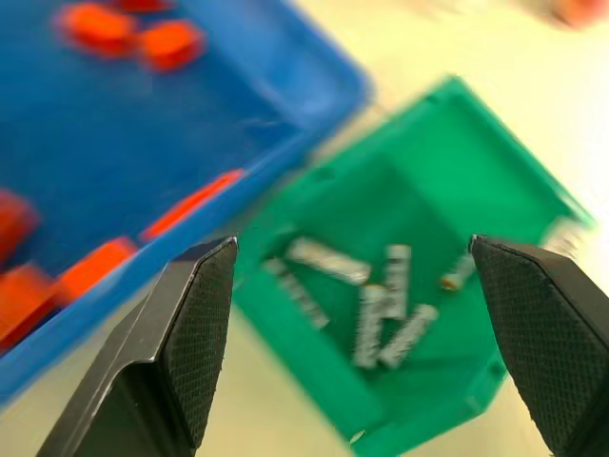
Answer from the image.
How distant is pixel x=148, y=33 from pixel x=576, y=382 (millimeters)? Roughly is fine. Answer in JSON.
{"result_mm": 276}

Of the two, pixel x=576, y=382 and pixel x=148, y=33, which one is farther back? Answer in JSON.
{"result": "pixel x=148, y=33"}

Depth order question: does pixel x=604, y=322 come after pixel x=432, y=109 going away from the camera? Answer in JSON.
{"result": false}

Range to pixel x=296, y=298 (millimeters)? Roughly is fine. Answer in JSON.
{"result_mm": 200}

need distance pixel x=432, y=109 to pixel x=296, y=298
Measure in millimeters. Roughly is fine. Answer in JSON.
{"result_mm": 135}

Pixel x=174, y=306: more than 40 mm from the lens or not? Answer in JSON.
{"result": true}

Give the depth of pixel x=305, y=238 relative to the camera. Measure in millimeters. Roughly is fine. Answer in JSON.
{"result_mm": 220}

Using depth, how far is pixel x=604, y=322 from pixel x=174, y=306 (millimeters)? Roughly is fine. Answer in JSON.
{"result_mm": 72}

